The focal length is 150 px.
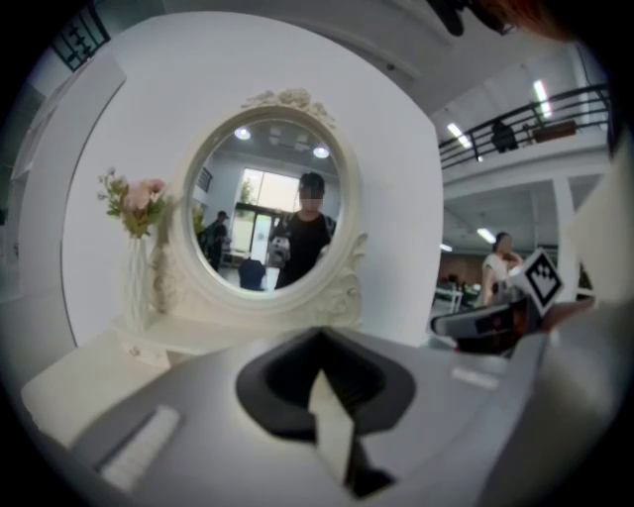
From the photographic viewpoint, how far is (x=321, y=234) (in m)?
0.44

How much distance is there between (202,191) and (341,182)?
1.364 feet

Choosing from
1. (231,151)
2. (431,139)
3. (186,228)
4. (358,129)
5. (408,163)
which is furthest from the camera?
(431,139)

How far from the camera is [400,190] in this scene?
1.758 ft

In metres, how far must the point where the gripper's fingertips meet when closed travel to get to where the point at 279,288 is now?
0.32

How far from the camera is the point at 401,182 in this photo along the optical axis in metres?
0.54

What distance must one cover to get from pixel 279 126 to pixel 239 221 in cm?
34.0

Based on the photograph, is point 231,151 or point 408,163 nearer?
point 231,151

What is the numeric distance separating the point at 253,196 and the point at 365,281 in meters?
0.46

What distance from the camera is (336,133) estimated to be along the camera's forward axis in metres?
0.39

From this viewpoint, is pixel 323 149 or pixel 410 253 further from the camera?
pixel 410 253

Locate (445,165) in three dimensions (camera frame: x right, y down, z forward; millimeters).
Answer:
(2552, -1784, 2193)

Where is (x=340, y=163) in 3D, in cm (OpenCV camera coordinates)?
(6.9, -28.2, 42.0)

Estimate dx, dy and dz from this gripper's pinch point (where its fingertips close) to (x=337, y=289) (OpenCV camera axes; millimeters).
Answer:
(48, 51, 320)

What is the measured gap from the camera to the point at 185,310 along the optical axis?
31.6cm

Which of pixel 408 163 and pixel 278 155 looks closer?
pixel 278 155

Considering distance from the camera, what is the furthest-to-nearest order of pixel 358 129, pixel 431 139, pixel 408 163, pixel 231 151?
1. pixel 431 139
2. pixel 408 163
3. pixel 358 129
4. pixel 231 151

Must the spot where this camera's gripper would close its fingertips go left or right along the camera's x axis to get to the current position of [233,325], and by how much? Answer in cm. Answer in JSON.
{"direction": "left", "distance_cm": 24.2}

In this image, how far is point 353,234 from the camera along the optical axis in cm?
42.5

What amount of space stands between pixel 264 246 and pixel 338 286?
0.24 metres

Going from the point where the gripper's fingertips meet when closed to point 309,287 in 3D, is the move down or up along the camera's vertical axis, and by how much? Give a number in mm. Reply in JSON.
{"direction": "down", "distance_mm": 36}

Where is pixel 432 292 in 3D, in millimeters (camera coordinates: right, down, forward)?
(576, 194, 634)

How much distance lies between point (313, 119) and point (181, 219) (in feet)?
1.57

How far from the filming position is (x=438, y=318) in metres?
0.16

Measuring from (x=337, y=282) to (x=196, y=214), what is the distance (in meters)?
0.46

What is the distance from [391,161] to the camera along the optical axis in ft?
1.70

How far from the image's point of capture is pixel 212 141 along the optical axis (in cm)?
31.2
